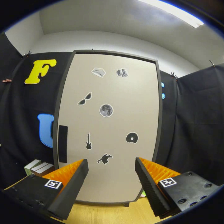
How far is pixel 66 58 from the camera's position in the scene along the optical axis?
33.76 inches

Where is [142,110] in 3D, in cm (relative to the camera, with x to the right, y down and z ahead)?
(10.6, -0.6, 34.7)

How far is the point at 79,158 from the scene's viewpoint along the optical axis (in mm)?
309

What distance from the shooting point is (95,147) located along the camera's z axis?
0.32 meters

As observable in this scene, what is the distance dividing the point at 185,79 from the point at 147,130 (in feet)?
3.35

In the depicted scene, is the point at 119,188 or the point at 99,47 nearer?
the point at 119,188

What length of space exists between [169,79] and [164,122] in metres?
0.65

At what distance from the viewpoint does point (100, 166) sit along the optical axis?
0.31 meters

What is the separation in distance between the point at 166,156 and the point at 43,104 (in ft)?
4.63

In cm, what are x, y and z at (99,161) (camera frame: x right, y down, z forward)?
(-4.4, 19.6, 31.4)

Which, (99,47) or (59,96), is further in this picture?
(99,47)

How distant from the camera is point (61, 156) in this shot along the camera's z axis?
0.990 ft

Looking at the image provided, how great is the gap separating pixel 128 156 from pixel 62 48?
1541 mm

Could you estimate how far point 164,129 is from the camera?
1.05 meters

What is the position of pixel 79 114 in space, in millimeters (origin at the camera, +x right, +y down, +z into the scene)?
(-108, 11, 328)

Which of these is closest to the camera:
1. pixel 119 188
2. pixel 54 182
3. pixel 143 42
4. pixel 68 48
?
pixel 54 182

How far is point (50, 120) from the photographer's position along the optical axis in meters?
0.75

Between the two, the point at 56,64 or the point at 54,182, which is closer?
the point at 54,182

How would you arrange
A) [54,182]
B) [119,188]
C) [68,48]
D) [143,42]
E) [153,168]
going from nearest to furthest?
1. [54,182]
2. [153,168]
3. [119,188]
4. [68,48]
5. [143,42]

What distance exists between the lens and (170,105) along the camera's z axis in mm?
1061

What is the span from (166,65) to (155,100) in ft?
4.70

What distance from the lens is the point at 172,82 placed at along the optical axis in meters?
1.08

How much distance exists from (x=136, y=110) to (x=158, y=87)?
5.69 inches
